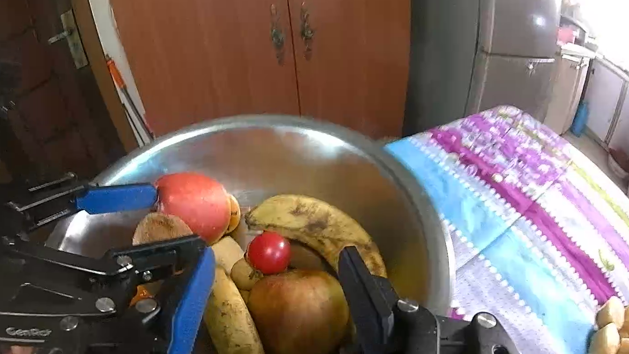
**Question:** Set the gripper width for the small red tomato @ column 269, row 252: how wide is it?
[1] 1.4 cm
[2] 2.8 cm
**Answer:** [2]

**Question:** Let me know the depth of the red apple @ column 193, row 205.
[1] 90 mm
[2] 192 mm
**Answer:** [2]

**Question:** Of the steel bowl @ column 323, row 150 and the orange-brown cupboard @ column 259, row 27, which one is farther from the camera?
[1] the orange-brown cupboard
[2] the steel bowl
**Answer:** [1]

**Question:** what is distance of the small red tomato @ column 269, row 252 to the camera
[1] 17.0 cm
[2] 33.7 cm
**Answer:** [1]

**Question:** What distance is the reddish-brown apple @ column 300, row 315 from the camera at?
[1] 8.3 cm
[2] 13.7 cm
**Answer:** [2]

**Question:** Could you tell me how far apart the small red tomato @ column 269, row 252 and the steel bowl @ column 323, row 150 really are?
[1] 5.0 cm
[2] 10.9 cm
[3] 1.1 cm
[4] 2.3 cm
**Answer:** [2]

